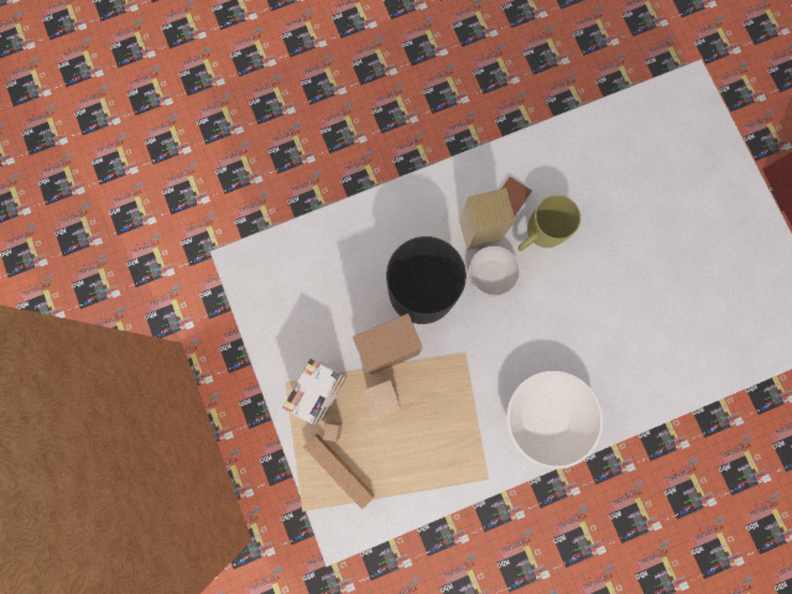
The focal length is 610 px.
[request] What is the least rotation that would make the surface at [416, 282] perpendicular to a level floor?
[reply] Approximately 90 deg
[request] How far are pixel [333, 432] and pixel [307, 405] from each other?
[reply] Approximately 9 cm
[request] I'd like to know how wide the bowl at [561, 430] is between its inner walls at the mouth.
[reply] Approximately 15 cm
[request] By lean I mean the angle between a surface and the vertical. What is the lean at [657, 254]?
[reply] Approximately 90 deg
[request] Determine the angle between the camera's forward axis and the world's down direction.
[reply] Approximately 9 deg
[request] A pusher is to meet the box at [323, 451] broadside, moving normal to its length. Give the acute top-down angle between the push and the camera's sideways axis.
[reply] Approximately 44 deg
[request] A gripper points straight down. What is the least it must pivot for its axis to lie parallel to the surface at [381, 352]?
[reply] Approximately 90 deg
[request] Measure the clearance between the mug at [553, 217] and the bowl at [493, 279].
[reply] Approximately 1 cm
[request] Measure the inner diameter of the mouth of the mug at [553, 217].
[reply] Approximately 7 cm
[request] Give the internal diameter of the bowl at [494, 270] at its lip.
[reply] Approximately 8 cm
